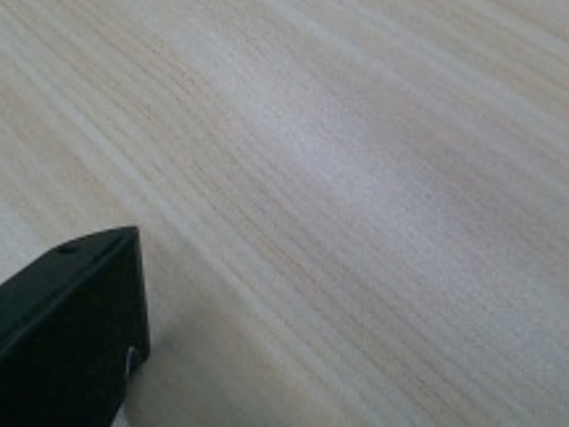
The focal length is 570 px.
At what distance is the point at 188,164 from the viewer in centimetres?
11.7

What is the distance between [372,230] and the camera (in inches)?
4.14

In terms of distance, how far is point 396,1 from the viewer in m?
0.129

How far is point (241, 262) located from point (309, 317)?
0.054ft

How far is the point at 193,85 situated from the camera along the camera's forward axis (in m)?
0.125

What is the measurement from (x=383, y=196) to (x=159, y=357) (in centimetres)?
4.9

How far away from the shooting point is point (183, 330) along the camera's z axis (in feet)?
0.335

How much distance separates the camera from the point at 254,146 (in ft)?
0.383

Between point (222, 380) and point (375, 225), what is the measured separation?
0.125 feet

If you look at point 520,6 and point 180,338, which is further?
point 520,6

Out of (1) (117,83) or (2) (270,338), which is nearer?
(2) (270,338)

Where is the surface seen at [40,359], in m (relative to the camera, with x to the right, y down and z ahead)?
(-0.026, 0.016, 0.065)

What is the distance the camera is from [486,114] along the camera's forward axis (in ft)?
0.370

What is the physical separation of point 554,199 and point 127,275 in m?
0.076

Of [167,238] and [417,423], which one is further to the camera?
[167,238]

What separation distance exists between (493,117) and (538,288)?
37 mm

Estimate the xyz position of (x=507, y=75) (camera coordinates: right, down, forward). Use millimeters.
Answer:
(47, -30, 116)

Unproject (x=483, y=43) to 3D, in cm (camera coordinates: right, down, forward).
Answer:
(4.4, -3.7, 12.1)

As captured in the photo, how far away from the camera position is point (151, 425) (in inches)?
3.78

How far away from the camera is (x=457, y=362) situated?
0.304ft
